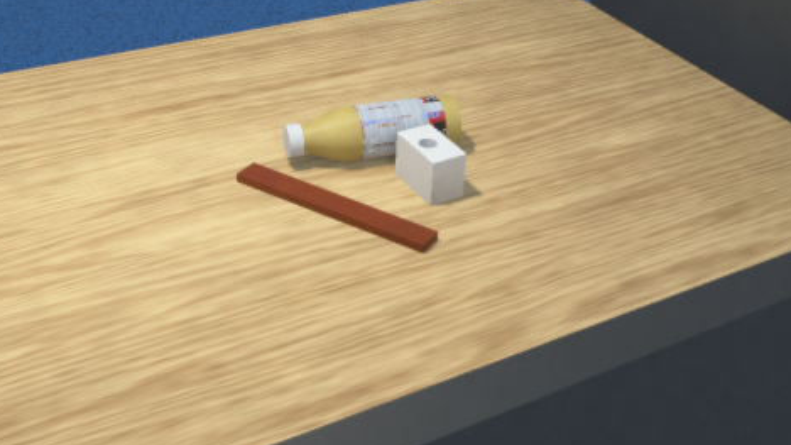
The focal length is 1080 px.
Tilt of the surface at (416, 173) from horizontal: 90 degrees
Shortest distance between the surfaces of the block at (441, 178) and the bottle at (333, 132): 8 mm
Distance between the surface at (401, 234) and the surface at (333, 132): 136 mm
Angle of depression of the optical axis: 34 degrees
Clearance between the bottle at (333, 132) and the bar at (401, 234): 19 mm
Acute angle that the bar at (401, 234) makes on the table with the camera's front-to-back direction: 60 degrees
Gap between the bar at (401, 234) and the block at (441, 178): 42 mm
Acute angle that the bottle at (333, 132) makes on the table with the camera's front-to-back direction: 70 degrees
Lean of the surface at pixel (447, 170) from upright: 1 degree
